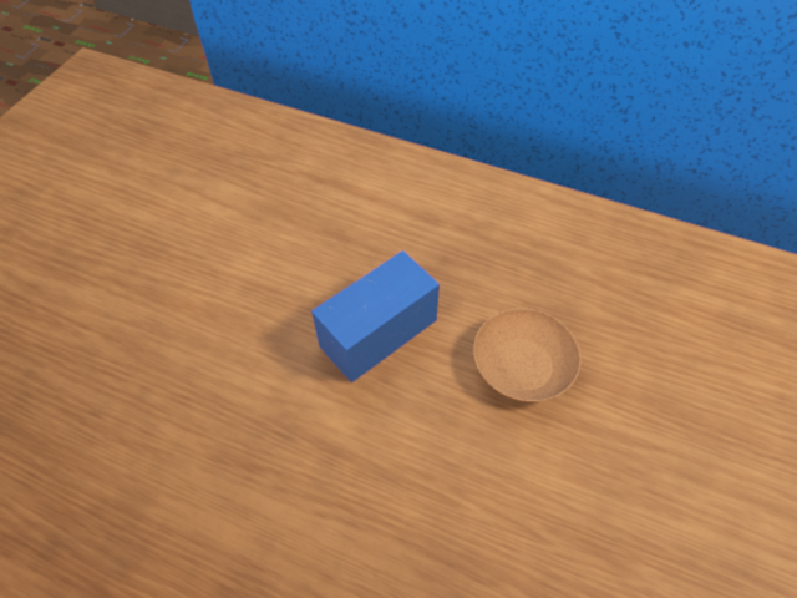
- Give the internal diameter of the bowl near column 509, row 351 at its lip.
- 10 cm
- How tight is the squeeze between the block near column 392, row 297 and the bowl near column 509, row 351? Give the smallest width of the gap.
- 5 cm
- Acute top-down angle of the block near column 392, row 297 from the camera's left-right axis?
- 40 deg
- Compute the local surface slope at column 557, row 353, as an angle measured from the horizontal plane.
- 39 deg
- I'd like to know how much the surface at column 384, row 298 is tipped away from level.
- 0 deg
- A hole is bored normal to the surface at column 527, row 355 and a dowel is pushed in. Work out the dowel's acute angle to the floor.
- 90 deg
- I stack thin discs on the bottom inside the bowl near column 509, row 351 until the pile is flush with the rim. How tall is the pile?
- 2 cm
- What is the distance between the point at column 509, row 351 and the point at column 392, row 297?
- 13 cm
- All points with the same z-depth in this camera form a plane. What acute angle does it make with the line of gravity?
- 56 deg
